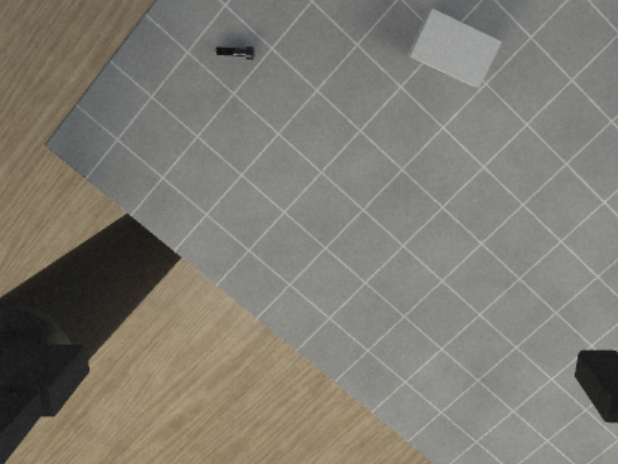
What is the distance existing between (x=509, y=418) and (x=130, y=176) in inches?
14.46

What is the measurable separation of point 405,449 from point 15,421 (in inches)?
49.12

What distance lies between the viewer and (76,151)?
0.416 metres

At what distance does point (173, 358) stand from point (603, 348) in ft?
3.159

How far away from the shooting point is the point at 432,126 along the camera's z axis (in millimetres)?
382

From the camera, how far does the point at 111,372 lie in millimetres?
1234

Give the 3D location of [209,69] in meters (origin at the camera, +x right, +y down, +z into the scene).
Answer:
(-0.071, -0.117, 0.386)

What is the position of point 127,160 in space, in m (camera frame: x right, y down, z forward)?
(-0.136, -0.055, 0.414)

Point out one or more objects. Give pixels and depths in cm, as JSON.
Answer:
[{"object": "block", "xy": [454, 48], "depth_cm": 33.5}, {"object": "bolt", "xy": [238, 51], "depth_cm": 37.3}]

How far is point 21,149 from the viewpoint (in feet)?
3.576

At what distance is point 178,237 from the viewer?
430 millimetres

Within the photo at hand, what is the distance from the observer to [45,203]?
1121 millimetres

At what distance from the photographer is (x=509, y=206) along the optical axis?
39.5 cm

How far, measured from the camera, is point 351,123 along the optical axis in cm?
38.8

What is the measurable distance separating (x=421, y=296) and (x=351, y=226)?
0.081 meters
